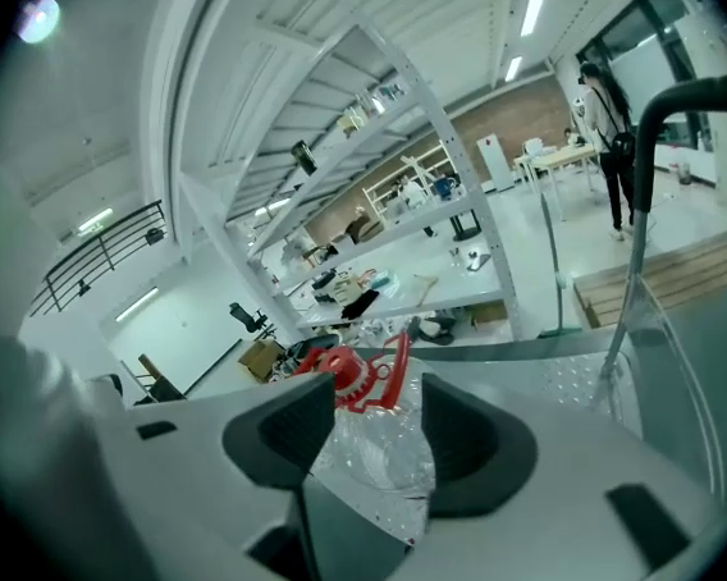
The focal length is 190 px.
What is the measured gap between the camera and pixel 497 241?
62.1 centimetres

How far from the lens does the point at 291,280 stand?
1558mm

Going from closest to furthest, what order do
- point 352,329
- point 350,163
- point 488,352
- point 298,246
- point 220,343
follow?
point 488,352, point 350,163, point 298,246, point 352,329, point 220,343

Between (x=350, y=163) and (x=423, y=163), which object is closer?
(x=350, y=163)

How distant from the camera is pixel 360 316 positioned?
129.8cm

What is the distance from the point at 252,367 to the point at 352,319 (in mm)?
1275

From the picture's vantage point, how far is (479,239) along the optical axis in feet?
8.226

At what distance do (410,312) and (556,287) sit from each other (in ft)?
4.200

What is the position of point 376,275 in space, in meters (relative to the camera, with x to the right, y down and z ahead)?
(0.116, -0.129, 1.669)

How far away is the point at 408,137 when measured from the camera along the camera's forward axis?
3.190ft

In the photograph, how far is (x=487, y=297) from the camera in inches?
30.29

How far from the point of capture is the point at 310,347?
5.913ft

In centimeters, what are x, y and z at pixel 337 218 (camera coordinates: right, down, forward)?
(-104.4, -281.9, 723.6)

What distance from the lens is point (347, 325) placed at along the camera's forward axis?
207.2 cm

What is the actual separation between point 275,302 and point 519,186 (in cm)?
580.9

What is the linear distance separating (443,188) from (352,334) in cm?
150.9

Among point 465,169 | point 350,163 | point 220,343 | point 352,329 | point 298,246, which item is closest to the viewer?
point 465,169

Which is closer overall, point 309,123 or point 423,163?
point 309,123

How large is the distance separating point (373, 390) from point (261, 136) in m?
1.279

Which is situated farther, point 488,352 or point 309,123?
point 309,123

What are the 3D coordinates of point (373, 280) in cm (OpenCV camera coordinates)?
(7.9, -7.9, 158.2)

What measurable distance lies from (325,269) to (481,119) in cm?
540.0

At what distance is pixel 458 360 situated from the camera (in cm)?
89.9
